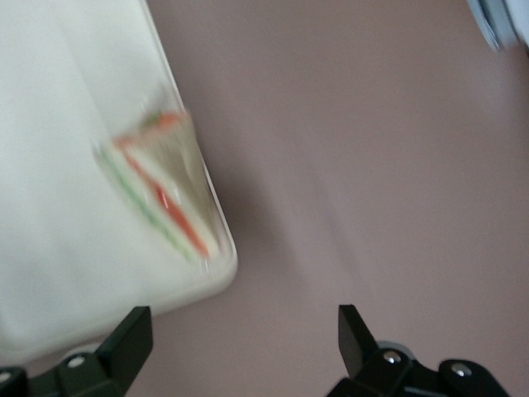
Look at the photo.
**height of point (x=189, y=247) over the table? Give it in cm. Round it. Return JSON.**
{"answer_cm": 5}

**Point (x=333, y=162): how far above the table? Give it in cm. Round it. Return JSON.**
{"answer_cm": 0}

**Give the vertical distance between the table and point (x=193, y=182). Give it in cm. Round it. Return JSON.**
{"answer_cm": 6}

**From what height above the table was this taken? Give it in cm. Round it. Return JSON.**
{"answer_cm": 32}

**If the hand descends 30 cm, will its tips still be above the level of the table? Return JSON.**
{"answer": false}

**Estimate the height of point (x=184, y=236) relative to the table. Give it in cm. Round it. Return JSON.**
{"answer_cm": 6}

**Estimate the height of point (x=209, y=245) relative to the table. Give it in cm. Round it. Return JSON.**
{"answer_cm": 4}

